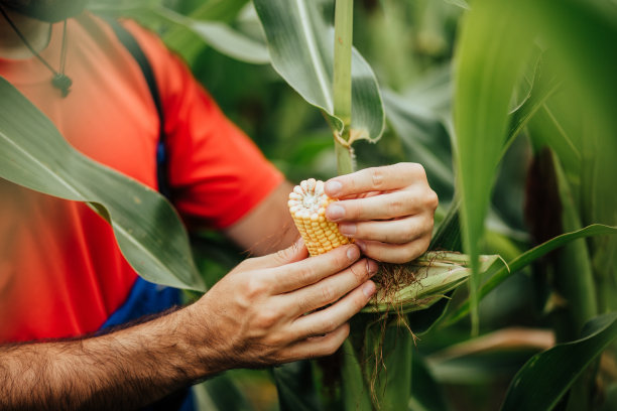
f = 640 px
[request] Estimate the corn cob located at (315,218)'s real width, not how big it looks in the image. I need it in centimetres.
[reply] roughly 3.9 centimetres
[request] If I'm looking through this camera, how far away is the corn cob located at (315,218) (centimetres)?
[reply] roughly 52.8 centimetres
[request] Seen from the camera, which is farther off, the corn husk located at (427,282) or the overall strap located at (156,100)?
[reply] the overall strap
